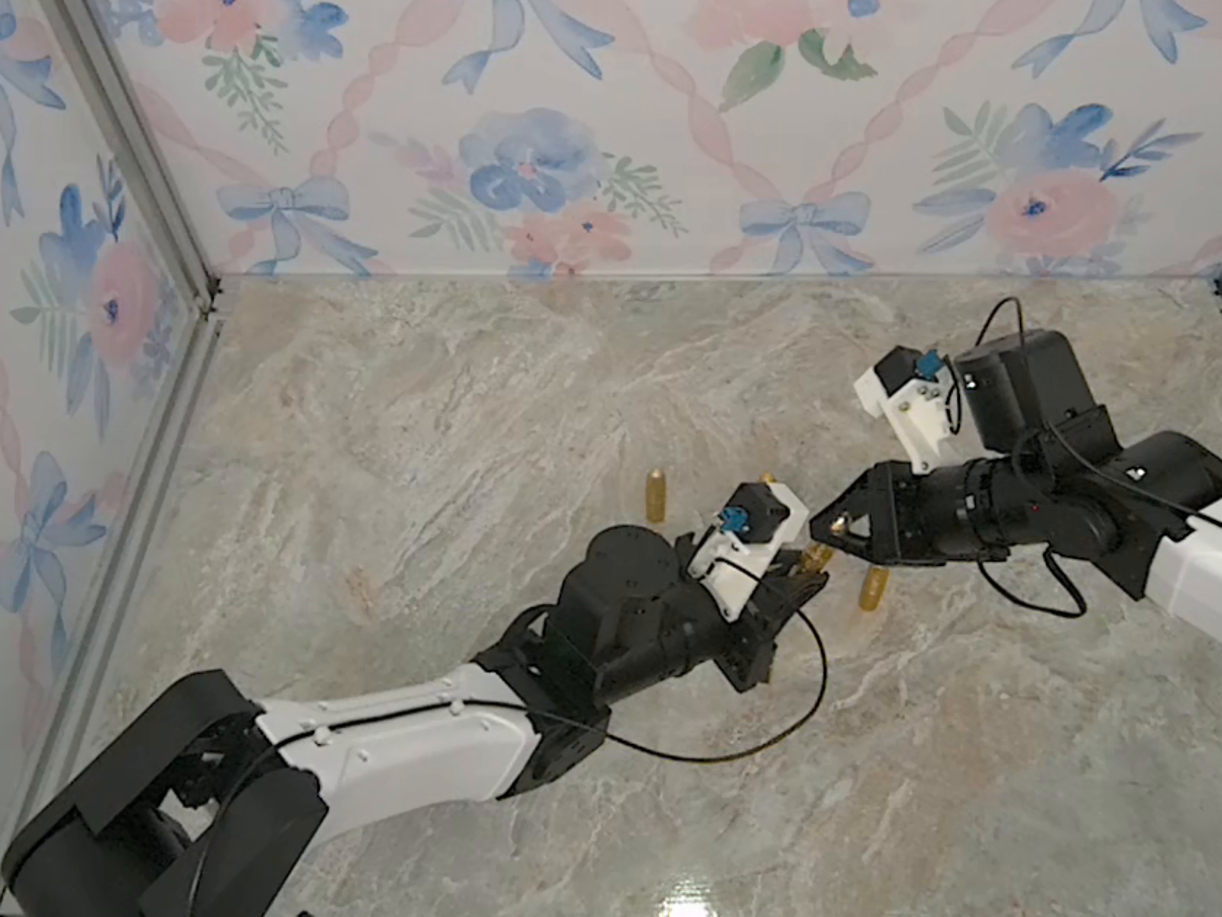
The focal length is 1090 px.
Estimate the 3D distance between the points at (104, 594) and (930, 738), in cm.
77.2
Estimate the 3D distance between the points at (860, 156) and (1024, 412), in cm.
57.3
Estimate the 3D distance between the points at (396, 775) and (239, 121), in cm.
79.7
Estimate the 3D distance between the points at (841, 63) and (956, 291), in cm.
31.3
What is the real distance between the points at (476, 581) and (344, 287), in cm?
42.1
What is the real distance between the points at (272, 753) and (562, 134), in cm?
77.3
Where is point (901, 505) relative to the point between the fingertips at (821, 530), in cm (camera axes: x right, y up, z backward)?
3.7, 2.8, 9.5
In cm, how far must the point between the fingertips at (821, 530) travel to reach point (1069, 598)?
18.6
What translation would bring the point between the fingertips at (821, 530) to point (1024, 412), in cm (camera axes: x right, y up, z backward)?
9.4, 8.9, 16.0
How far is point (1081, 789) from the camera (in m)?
0.879
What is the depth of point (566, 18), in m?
1.018
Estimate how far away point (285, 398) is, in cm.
113.4
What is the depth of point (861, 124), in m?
1.110
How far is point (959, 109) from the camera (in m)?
1.102
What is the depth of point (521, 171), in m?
1.155
